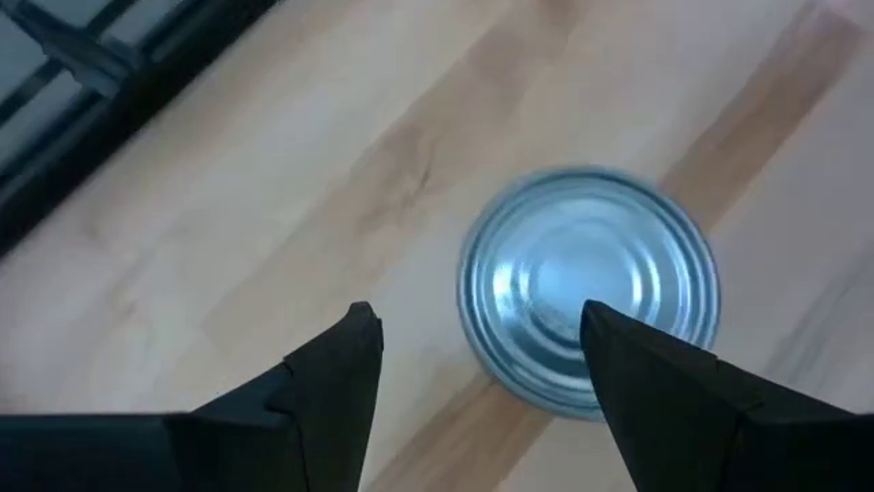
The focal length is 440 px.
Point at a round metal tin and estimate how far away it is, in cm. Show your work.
Location: (581, 237)
Edge pixels: (477, 352), (687, 216)
Apparent span = sqrt((687 - 477)^2 + (352 - 216)^2) = 250 px
Real span ≈ 9.4 cm
Depth = focal length * real span / apparent span = 440 * 9.4 / 250 = 16.5 cm
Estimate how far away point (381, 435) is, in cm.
17.2
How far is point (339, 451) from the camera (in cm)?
7.4
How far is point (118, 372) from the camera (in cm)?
19.1
